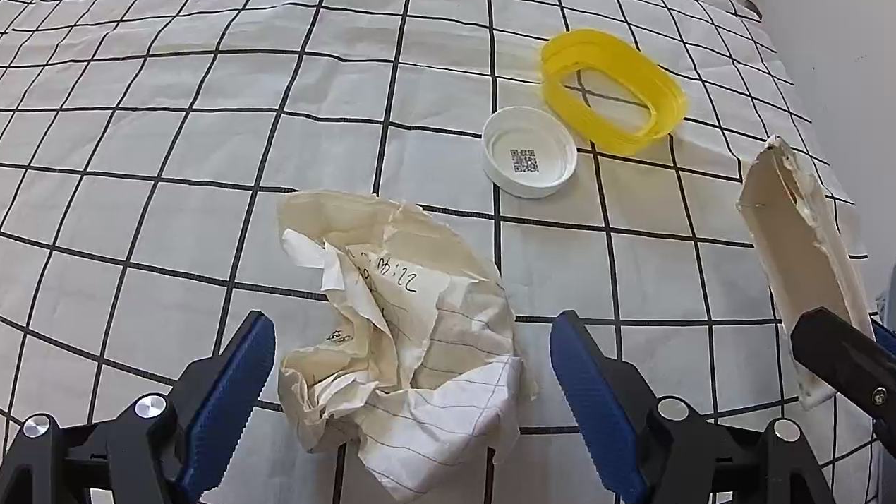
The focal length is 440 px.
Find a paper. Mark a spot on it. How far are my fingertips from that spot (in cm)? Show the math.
Where the fingertips would meet: at (411, 330), depth ≈ 13.1 cm
Paper: at (419, 367), depth ≈ 10.3 cm
Forward = object depth - fingertip depth = 10.3 - 13.1 = -2.8 cm
Right of the fingertips ≈ 0.2 cm
Down from the fingertips ≈ 0.2 cm
Distance = sqrt(forward^2 + right^2 + down^2) = sqrt((-2.8)^2 + 0.2^2 + 0.2^2) = 2.8 cm
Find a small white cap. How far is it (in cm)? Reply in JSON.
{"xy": [529, 153], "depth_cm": 17.7}
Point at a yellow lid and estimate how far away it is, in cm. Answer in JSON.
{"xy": [584, 48], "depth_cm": 20.3}
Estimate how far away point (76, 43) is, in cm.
20.2
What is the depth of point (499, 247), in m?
0.156
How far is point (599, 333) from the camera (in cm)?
14.2
